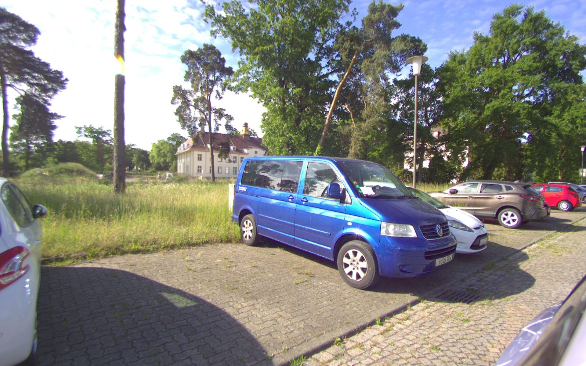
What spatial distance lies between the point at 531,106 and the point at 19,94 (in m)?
62.3

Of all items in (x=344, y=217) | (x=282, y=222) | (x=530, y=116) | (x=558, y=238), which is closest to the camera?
(x=344, y=217)

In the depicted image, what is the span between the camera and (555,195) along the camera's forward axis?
17.4 meters

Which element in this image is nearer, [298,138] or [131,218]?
[131,218]

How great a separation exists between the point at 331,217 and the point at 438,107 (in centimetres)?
4206

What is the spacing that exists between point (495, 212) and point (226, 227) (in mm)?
9546

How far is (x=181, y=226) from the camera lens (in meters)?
7.20

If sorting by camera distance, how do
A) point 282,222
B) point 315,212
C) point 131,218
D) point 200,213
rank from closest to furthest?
point 315,212, point 282,222, point 131,218, point 200,213

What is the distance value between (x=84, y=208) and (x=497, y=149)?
49.5 m

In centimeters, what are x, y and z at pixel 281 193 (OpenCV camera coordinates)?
(-14, 26, 583)

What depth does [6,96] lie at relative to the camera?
33852mm

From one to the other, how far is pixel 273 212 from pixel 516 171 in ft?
225

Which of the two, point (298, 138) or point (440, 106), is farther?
point (440, 106)

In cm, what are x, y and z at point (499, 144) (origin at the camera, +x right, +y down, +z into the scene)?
(3007, -480, 4337)

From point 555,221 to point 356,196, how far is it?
39.7 ft

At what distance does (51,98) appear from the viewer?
1488 inches

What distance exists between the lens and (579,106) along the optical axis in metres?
39.3

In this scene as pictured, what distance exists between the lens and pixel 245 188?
6954mm

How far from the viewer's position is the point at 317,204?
5.09 metres

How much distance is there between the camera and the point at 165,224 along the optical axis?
23.9 feet

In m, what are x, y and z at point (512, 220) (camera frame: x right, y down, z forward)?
(7.72, 1.35, 10.47)

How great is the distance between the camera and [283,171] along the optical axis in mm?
6050

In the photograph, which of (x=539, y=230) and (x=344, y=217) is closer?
(x=344, y=217)
